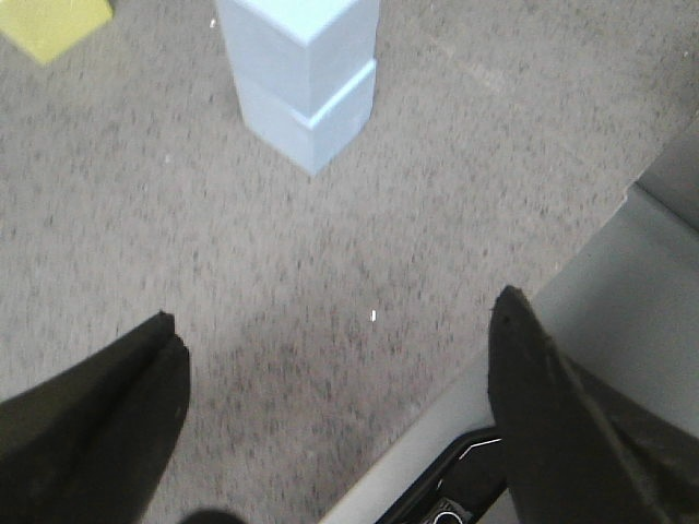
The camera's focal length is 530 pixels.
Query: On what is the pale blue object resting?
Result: The pale blue object is resting on the speckled surface.
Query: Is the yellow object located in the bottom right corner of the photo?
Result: No, the yellow object is located in the top left corner of the photo.
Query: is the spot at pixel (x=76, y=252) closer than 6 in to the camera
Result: No.
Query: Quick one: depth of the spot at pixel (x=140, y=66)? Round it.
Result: 15 in.
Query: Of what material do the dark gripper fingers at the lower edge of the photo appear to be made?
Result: Black plastic or rubber
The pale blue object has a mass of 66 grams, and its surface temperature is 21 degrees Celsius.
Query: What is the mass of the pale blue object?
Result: 66 grams
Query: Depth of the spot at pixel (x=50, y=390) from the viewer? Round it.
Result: 3 in.
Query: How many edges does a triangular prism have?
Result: Nine edges
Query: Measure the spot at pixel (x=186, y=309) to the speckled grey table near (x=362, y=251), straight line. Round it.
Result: 4 in.
